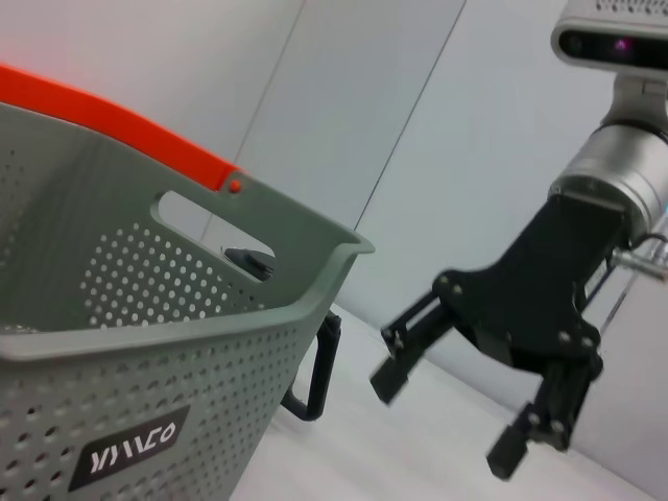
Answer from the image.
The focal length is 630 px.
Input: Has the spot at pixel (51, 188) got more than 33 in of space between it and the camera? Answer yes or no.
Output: no
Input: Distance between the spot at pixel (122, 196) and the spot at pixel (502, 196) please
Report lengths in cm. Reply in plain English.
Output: Straight-line distance, the spot at pixel (122, 196) to the spot at pixel (502, 196): 60.5 cm.
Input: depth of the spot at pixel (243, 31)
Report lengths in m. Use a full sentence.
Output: The camera sees the spot at pixel (243, 31) at a depth of 0.594 m.
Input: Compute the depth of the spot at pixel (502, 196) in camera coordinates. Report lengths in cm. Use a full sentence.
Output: Seen from the camera, the spot at pixel (502, 196) lies at a depth of 92.5 cm.
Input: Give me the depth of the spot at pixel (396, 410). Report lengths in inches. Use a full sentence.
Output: The z-distance from the camera to the spot at pixel (396, 410) is 27.6 in.
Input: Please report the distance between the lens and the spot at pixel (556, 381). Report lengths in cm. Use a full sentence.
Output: From the viewpoint of this photo, the spot at pixel (556, 381) is 33.1 cm away.
